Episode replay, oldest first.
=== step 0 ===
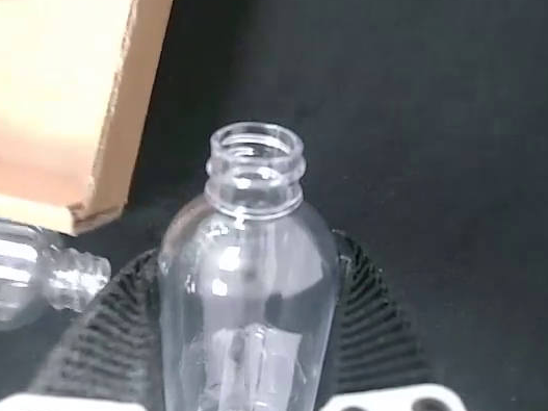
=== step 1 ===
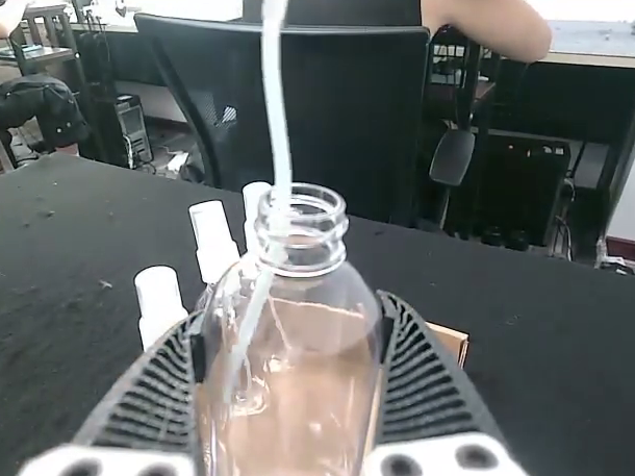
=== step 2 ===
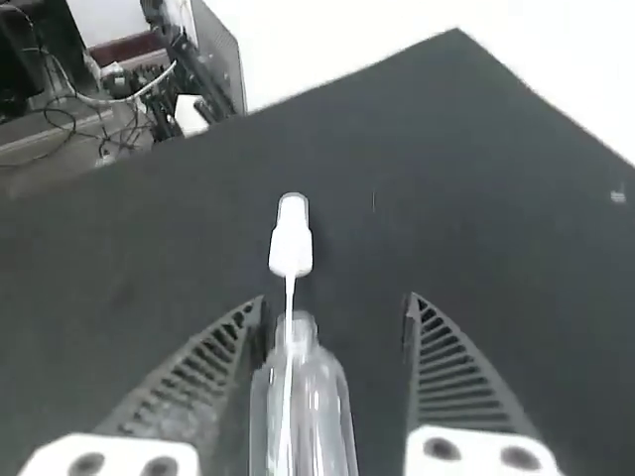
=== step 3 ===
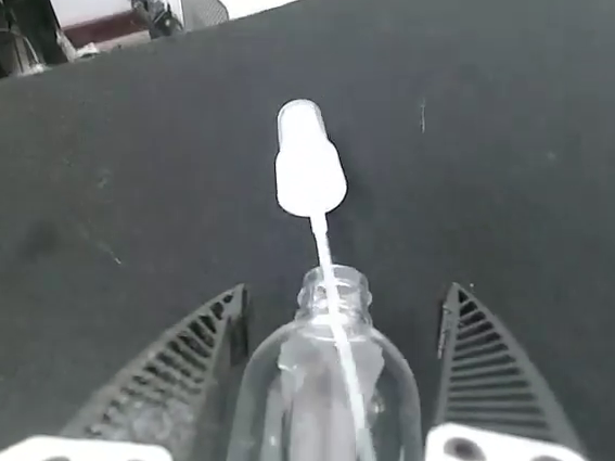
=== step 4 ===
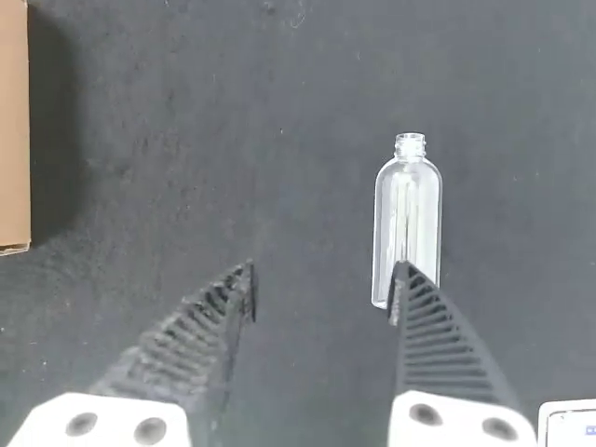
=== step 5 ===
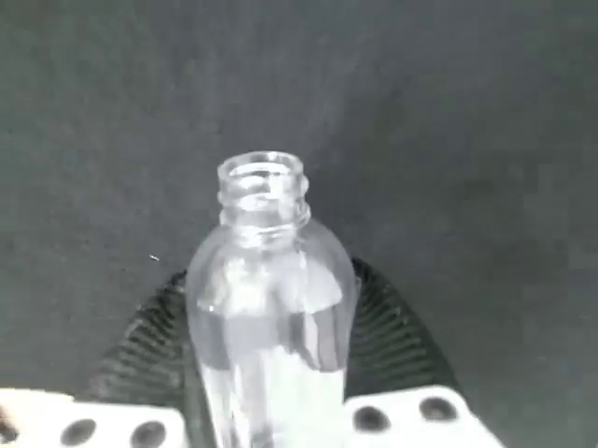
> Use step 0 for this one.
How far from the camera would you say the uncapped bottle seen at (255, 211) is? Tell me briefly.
The depth is 110 mm.
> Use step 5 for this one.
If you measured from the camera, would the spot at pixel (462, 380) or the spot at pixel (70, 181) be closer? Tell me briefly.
The spot at pixel (70, 181) is nearer.
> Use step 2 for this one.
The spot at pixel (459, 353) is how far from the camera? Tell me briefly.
Estimated at 104 mm.
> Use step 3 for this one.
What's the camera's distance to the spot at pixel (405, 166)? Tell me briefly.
190 mm or so.
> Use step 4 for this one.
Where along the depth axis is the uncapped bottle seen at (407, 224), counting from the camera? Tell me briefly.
It's 265 mm away.
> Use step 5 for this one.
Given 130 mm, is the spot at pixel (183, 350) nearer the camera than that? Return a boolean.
True
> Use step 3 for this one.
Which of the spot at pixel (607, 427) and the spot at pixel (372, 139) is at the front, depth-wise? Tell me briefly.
Looks like the spot at pixel (607, 427).
